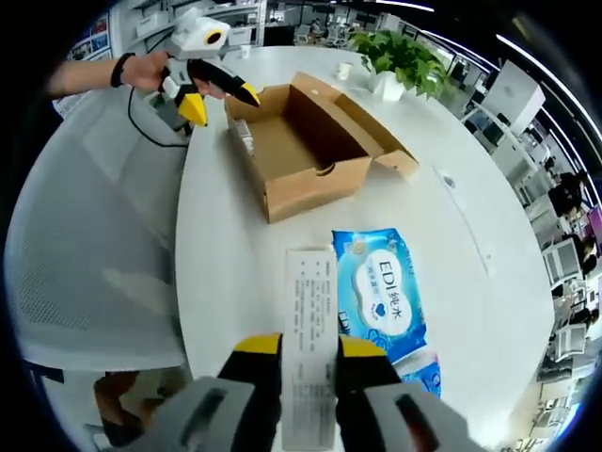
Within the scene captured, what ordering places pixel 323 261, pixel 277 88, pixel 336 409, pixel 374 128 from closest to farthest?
pixel 336 409, pixel 323 261, pixel 277 88, pixel 374 128

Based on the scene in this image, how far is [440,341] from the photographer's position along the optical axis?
0.236 metres

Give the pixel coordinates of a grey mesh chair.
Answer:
[85,235]

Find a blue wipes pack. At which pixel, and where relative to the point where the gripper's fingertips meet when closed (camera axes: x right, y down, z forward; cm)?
[386,297], offset (8.1, 1.1, 9.1)

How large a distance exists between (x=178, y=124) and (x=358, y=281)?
1462 mm

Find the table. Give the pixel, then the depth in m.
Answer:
(226,264), 0.253 m

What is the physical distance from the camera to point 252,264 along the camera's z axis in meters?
0.258

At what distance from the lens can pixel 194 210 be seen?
0.282 m

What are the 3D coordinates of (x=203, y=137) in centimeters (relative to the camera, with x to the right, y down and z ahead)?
(-24.3, -23.9, 36.3)

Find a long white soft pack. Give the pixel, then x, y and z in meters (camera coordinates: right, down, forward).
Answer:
(310, 311), at (0.001, 0.034, 0.094)

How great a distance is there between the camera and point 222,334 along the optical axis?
0.213m

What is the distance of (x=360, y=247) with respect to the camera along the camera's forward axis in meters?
0.241

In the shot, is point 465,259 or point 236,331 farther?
point 465,259

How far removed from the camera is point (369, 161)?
252 mm

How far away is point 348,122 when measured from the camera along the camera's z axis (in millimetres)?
403

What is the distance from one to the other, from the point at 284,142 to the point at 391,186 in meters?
0.231

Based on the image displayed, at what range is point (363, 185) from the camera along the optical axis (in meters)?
0.344

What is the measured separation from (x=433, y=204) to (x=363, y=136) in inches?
8.41

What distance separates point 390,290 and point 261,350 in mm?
190

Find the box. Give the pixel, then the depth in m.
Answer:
[301,141], 0.371 m

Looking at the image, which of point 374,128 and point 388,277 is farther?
point 374,128

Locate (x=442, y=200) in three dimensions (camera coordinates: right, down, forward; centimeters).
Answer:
(29.9, -9.4, 36.7)
